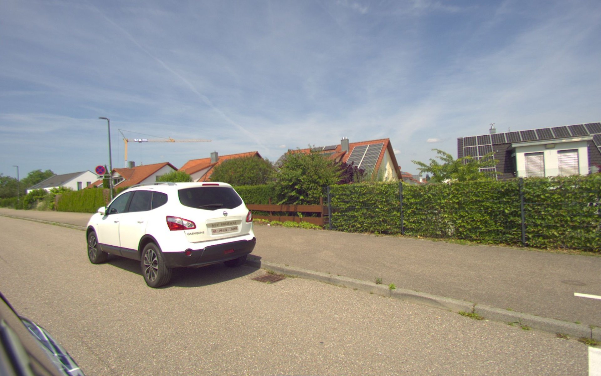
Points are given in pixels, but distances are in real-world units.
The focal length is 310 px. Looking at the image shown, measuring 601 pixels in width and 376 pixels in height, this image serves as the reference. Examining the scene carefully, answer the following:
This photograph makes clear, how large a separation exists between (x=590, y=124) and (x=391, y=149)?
14995 millimetres

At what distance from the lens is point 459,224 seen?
23.0ft

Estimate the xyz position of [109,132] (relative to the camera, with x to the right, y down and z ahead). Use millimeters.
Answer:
(-12276, -3494, 20534)

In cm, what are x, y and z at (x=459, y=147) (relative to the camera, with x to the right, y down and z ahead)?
(1389, -325, 2649)

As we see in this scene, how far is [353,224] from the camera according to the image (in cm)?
887

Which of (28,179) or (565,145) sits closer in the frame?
(565,145)

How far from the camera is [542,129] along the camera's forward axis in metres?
24.5

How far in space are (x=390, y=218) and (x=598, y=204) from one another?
3.93 m

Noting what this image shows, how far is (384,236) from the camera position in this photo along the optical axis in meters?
7.89

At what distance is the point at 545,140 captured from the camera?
2012 cm

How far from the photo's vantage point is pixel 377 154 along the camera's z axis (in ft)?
94.6

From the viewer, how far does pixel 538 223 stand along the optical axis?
6177 millimetres

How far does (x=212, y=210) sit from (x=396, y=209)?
523 centimetres

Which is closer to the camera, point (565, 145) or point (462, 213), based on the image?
point (462, 213)

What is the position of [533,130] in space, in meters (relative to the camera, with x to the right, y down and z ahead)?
(18.83, -4.37, 24.75)

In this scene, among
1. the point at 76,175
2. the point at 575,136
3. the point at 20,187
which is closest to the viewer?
the point at 575,136

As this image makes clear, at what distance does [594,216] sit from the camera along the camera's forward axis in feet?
18.4

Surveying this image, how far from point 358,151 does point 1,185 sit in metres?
82.3

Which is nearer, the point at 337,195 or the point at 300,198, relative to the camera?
the point at 337,195

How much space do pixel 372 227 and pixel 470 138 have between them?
22.9 metres

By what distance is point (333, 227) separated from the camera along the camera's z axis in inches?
370

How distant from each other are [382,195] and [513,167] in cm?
1925

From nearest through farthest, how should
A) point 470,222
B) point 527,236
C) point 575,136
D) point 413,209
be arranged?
point 527,236, point 470,222, point 413,209, point 575,136
